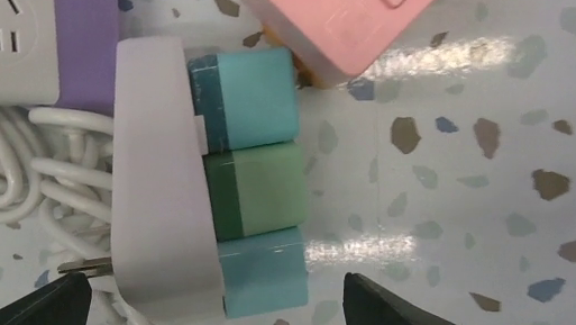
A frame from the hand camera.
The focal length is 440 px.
**For moving the light blue plug at (265, 276) to the green plug at (259, 188), state the direction in the image: up or down.**
up

**Pick the one farther from the gripper's fingertips: the white socket strip at (158, 180) or the teal plug at (248, 96)?**
the teal plug

**Looking from the white socket strip at (158, 180) in the image, is the purple strip at (80, 6) up or down?**
up

**Horizontally in the image, which side of the gripper is the purple strip at (80, 6) on?**
left

**In the camera view, which way is the purple strip at (80, 6) from the light blue plug at (265, 276): left or right?**
left

**Versus the white socket strip at (158, 180), is the green plug at (259, 188) further right or further left in the image?**
right

**Does the white socket strip at (158, 180) lie farther from the camera than the light blue plug at (265, 276), or closer to it?**
closer

**Would a 0.05 m forward shift leave the gripper's fingertips beyond the purple strip at (80, 6)? Reply YES or NO.**
NO

